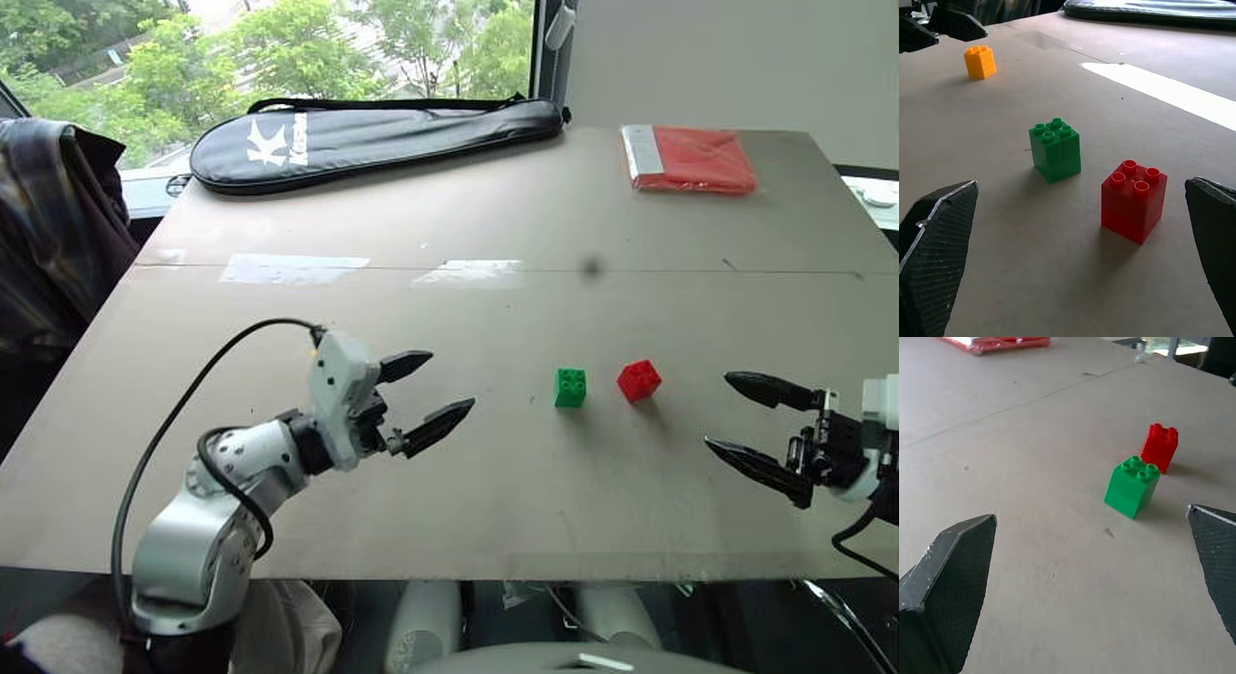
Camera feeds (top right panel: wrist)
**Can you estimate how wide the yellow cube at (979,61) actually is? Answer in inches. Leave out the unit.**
1.7

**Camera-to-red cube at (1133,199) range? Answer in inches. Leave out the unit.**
6.8

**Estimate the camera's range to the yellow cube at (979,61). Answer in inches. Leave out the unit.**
17.1

